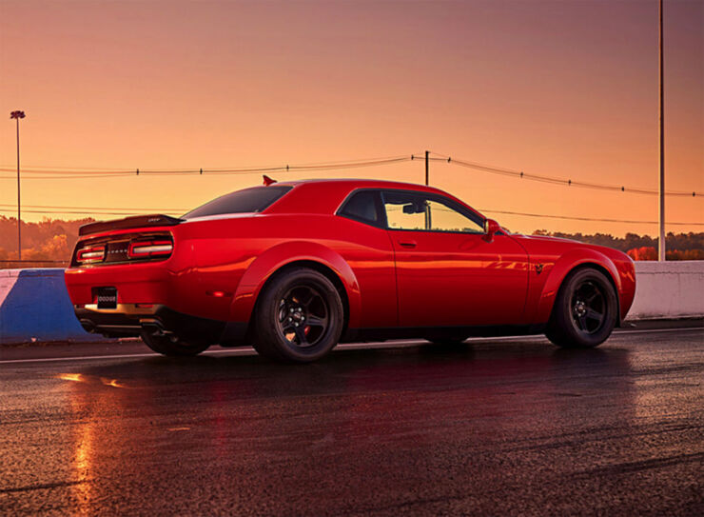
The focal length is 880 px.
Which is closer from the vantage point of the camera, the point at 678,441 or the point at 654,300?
the point at 678,441

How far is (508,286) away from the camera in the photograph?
345 inches

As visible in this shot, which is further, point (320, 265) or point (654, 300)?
point (654, 300)

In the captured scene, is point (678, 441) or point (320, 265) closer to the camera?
point (678, 441)

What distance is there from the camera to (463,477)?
393cm

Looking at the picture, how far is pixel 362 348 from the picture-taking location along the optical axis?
970 centimetres

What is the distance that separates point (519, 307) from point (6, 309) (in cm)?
628

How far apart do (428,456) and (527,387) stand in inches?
98.3

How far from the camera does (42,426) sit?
16.9ft

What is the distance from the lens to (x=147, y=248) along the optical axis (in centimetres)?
727

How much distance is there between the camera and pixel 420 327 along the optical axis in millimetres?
8227

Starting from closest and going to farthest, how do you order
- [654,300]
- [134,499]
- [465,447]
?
[134,499] < [465,447] < [654,300]

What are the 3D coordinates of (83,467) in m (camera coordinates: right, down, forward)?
(-1.27, 0.98, 4.13)

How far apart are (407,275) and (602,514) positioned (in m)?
4.77

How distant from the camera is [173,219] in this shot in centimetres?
726

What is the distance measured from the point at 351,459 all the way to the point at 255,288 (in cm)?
322

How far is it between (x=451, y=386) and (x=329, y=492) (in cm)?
313

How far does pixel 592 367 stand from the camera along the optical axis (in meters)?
7.86

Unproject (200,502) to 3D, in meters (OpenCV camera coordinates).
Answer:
(-0.61, 0.99, 3.54)

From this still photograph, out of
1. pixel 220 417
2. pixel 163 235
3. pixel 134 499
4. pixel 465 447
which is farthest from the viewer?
pixel 163 235

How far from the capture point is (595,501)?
3.57 meters

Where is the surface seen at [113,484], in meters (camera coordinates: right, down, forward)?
(-1.04, 0.99, 3.84)

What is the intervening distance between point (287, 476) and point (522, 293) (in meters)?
5.35
